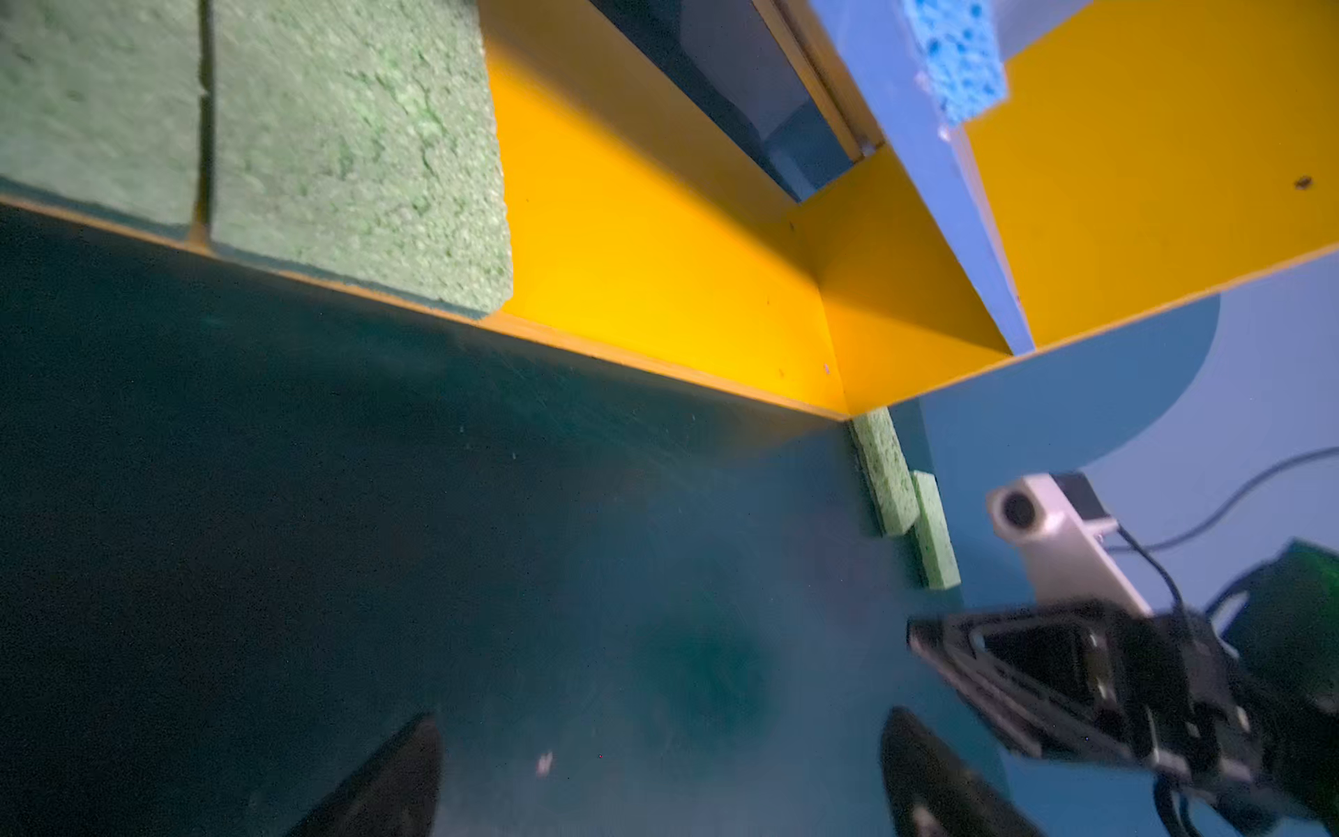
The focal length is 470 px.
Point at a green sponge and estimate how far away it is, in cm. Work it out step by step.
Pixel: (356, 155)
Opposite edges: (215, 157), (499, 157)
Apparent size = 499 - 215 = 284 px
Actual size ≈ 7.1 cm
Depth = focal length × actual size / apparent size = 470 × 7.1 / 284 = 11.8 cm
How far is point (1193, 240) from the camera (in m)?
0.269
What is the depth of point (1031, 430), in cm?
58.3
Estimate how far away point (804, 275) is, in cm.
39.4
